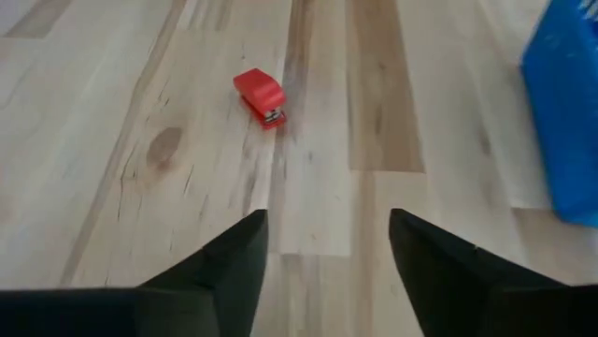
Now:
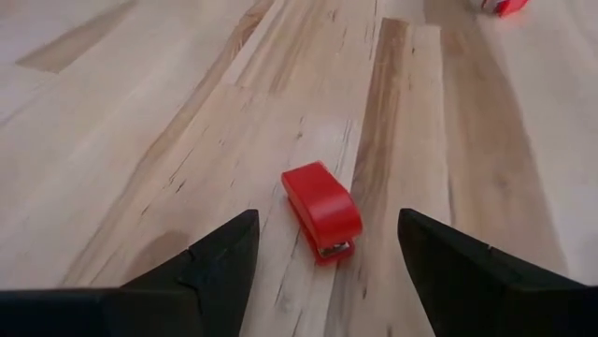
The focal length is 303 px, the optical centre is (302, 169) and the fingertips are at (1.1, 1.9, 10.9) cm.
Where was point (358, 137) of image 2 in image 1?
[284, 51]
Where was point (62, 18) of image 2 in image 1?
out of view
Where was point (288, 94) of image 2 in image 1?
[230, 28]
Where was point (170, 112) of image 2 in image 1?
[145, 56]
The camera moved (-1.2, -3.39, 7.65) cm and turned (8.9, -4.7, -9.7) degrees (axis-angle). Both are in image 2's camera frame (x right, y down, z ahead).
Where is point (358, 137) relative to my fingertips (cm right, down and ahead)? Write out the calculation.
Match in image 1: (284, 51)
Lens distortion: small
Corrected for the turn = (284, 51) rotated by (-8.9, 4.7, 9.7) degrees = (324, 103)
Disparity in x = 324 - 358 = -34 px
Pixels from centre = 324 - 302 = 22 px
Depth = (focal length · move right - pixels from centre · move ahead) / disparity = (303 · (-1.2) - 22 · 7.65) / (-34) = (-363.6 - 168.3) / (-34) = -531.9 / (-34) = 15.6 cm
Right of the camera = (x - centre x) · depth / focal length = (358 - 302) · 15.6 / 303 = 2.9 cm
Down from the camera = (y - centre y) · depth / focal length = (137 - 169) · 15.6 / 303 = -1.6 cm
From the fingertips = (right, down, depth) - fingertips = (2.9, -1.6, 15.6) - (1.1, 1.9, 10.9) = (1.8, -3.5, 4.7) cm
If I closed now, would that point be between the fingertips? no
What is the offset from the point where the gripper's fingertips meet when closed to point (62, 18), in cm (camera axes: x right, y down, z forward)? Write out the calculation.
Match in image 1: out of view, so can't triangulate
Depth ≈ 22.6 cm
Right of the camera ≈ -18.1 cm
Down from the camera ≈ -11.4 cm
From the fingertips = (right, down, depth) - fingertips = (-18.1, -11.4, 22.6) - (1.1, 1.9, 10.9) = (-19.2, -13.3, 11.7) cm
If I closed now, would that point be between the fingertips? no
